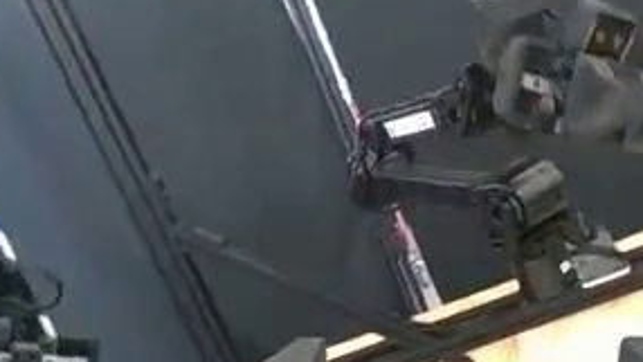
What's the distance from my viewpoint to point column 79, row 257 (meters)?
1.657 meters
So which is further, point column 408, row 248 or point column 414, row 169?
point column 408, row 248
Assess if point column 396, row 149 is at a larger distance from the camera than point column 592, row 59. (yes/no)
yes
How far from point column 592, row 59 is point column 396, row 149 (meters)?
0.323 meters
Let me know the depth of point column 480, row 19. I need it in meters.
0.631 meters
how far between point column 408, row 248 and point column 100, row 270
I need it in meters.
0.674 meters
